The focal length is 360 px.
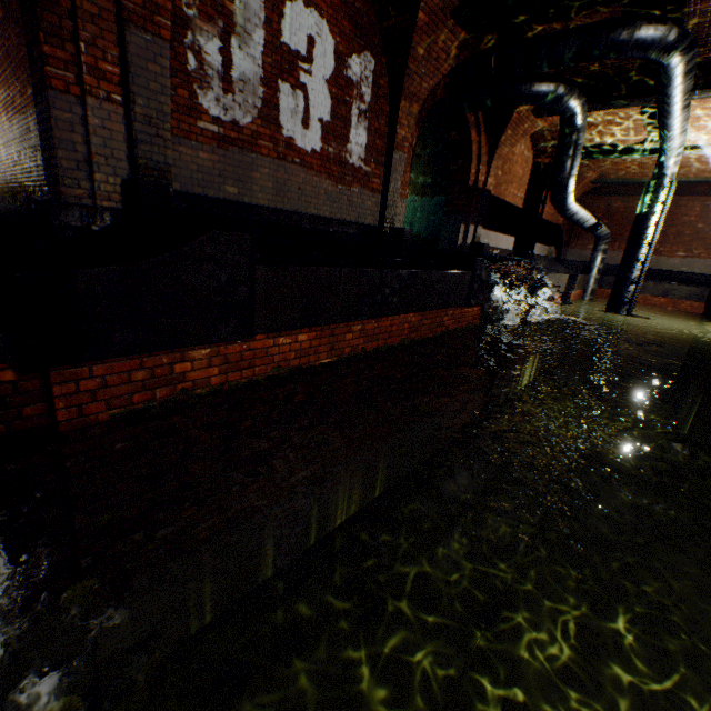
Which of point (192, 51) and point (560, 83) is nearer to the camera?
point (192, 51)

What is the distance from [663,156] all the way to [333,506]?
15.0 meters

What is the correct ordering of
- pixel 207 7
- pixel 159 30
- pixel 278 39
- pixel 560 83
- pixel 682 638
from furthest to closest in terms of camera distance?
pixel 560 83
pixel 682 638
pixel 278 39
pixel 207 7
pixel 159 30

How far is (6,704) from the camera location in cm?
303

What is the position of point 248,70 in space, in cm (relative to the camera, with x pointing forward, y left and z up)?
(504, 152, 404)

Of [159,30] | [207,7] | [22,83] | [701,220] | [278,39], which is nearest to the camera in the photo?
[159,30]

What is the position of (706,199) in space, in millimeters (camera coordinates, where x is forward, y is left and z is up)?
(18312, -18055, 8040)

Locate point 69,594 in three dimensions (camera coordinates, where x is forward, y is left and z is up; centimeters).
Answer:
(147, 119, -99)

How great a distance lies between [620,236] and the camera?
819 inches

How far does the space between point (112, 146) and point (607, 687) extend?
9658mm

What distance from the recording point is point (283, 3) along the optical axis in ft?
16.9

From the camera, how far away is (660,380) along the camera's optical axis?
17922 millimetres

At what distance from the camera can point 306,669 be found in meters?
4.41

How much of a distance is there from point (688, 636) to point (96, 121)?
36.4ft

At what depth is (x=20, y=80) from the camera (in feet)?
22.5

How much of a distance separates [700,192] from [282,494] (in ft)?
81.9

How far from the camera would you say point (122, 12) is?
3746 mm

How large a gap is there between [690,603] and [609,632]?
7.10 feet

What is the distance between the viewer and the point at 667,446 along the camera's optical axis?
10938 millimetres

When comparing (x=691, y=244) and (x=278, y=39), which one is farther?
(x=691, y=244)

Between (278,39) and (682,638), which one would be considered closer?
(278,39)

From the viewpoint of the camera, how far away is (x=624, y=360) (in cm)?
1964

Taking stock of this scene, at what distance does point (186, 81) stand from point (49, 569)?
18.1 feet
